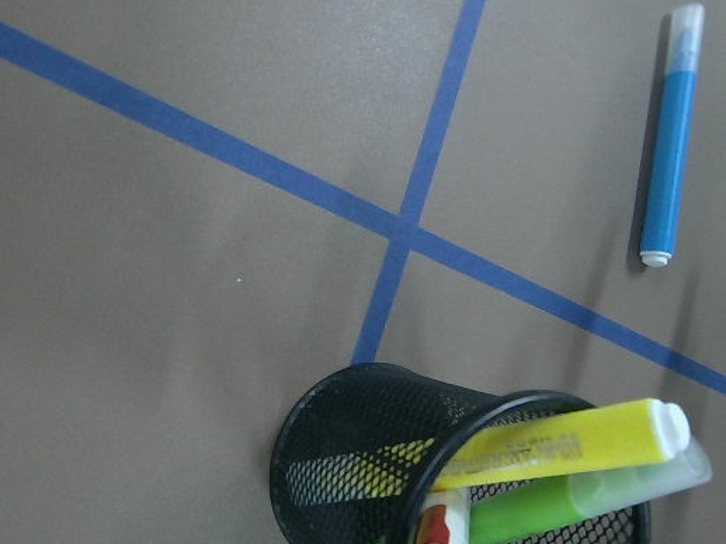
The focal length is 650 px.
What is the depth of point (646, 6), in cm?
32.5
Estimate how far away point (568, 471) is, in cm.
17.0
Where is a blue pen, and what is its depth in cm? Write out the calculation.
Position in the image: (681, 65)
Opposite edges: (655, 265), (690, 5)
Size in pixels = sqrt((690 - 655)**2 + (265 - 5)**2) = 262 px
Actual size ~ 13.7 cm
Depth = focal length * actual size / size in pixels = 650 * 13.7 / 262 = 34.0 cm
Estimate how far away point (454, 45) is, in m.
0.271
